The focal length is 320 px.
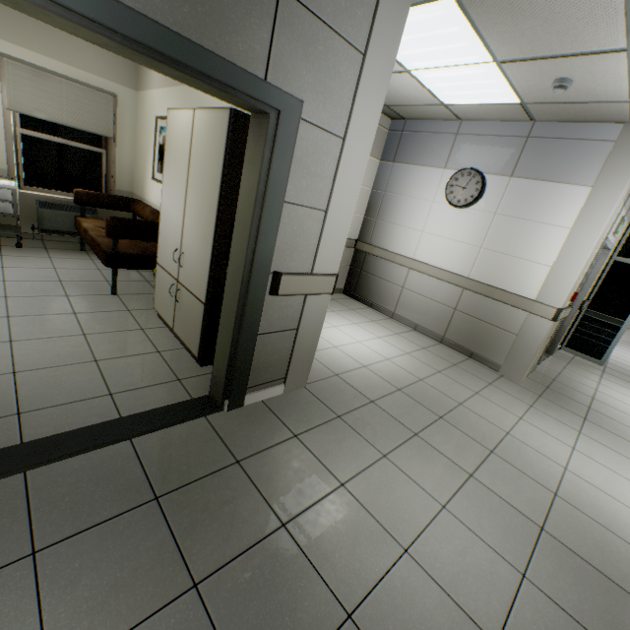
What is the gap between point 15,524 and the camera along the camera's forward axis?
145 centimetres

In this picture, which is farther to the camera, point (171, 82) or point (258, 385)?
point (171, 82)

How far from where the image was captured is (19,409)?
79.7 inches

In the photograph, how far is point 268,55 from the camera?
164cm

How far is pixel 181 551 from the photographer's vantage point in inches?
59.3

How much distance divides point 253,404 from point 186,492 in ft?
3.01

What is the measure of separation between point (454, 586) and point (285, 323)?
190cm

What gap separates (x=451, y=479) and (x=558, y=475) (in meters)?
1.15

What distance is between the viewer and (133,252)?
389 cm

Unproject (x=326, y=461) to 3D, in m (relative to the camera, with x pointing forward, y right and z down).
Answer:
(2.25, 0.08, 1.05)

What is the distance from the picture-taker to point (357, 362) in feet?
12.5

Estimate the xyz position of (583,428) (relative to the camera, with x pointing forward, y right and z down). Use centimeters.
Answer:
(365, 311, 132)

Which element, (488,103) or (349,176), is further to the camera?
(488,103)

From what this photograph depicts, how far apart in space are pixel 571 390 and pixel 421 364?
97.1 inches

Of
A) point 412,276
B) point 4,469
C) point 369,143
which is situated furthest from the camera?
point 412,276

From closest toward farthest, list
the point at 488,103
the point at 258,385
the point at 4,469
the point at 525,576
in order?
1. the point at 4,469
2. the point at 525,576
3. the point at 258,385
4. the point at 488,103

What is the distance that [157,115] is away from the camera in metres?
4.68

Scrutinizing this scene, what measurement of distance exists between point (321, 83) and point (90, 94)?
498 centimetres

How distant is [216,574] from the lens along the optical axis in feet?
4.77

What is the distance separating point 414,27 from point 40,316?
14.5 ft

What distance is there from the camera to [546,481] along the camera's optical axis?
8.61 ft

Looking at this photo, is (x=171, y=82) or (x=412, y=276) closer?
(x=171, y=82)

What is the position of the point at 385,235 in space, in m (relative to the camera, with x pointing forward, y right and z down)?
(5.85, 1.31, -1.47)
